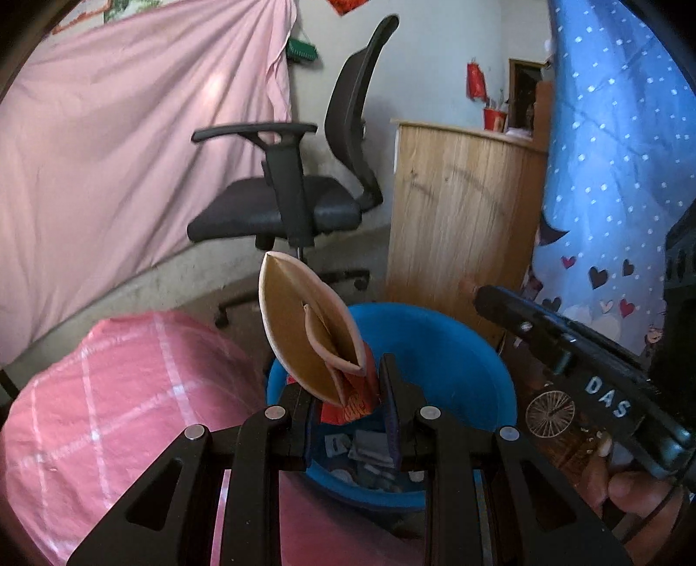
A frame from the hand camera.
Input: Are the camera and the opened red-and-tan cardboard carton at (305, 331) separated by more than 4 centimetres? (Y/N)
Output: Y.
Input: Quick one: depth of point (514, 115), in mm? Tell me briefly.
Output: Looking through the camera, point (514, 115) is about 2399 millimetres away.
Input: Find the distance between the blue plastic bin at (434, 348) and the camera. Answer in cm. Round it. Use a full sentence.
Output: From the viewpoint of this photo, the blue plastic bin at (434, 348) is 36 centimetres away.
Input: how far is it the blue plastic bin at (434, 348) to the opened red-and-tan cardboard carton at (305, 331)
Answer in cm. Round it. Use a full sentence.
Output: The distance from the blue plastic bin at (434, 348) to the opened red-and-tan cardboard carton at (305, 331) is 31 centimetres.
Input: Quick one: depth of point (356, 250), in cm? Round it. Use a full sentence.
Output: Seen from the camera, point (356, 250) lies at a depth of 149 centimetres.
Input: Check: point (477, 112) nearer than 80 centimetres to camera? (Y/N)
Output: N.
